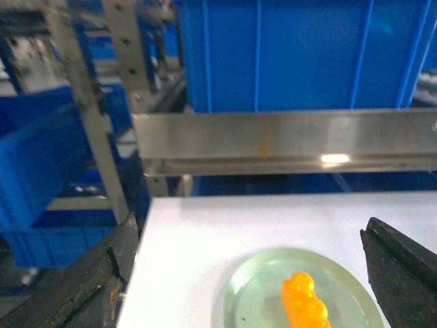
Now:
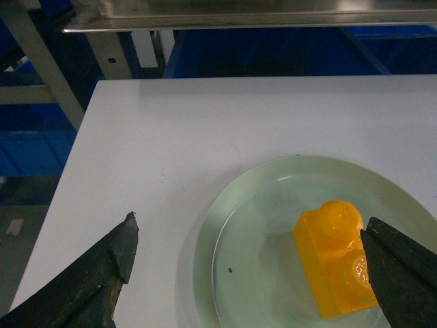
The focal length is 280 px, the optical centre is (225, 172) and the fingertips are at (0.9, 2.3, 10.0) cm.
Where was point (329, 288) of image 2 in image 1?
[300, 322]
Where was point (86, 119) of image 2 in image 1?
[147, 223]
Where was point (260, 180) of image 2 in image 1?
[259, 264]
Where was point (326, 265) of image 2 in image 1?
[297, 309]
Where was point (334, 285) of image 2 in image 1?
[302, 319]
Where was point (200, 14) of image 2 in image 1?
[220, 164]
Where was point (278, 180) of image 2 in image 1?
[270, 263]
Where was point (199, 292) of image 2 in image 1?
out of view
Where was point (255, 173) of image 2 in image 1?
[256, 260]
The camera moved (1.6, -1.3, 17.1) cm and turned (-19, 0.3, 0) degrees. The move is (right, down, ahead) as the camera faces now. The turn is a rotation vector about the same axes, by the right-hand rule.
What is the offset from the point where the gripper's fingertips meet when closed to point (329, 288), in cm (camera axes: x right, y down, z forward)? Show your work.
In image 1: (300, 322)
Lens distortion: small
Corrected for the turn = (300, 322) rotated by (19, -0.3, 0) degrees = (290, 217)
Parallax in y = 217 − 288 = -71 px
Pixels from centre = 217 − 172 = 45 px
Depth = (focal length × move down − pixels from centre × move ahead) / parallax = (280 × (-1.3) − 45 × 17.1) / (-71) = (-364 − 769.5) / (-71) = -1133.5 / (-71) = 16.0 cm
Right of the camera = (x − centre x) × depth / focal length = (329 − 225) × 16.0 / 280 = 5.9 cm
Down from the camera = (y − centre y) × depth / focal length = (288 − 172) × 16.0 / 280 = 6.6 cm
From the fingertips = (right, down, depth) − fingertips = (5.9, 6.6, 16.0) − (0.9, 2.3, 10.0) = (5.0, 4.3, 6.0) cm
Between the fingers? no
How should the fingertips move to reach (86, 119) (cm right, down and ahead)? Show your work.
In image 1: (147, 223)
Lens distortion: small
Corrected for the turn = (147, 223) rotated by (19, -0.3, 0) degrees = (146, 129)
Parallax in x = 146 − 86 = 60 px
Pixels from centre = 146 − 225 = -79 px
Depth = (focal length × move right − pixels from centre × move ahead) / parallax = (280 × 1.6 − (-79) × 17.1) / 60 = (448 − (-1350.9)) / 60 = 1798.9 / 60 = 30.0 cm
Right of the camera = (x − centre x) × depth / focal length = (86 − 225) × 30.0 / 280 = -14.9 cm
Down from the camera = (y − centre y) × depth / focal length = (119 − 172) × 30.0 / 280 = -5.7 cm
From the fingertips = (right, down, depth) − fingertips = (-14.9, -5.7, 30.0) − (0.9, 2.3, 10.0) = (-15.8, -8.0, 20.0) cm
Between the fingers? no
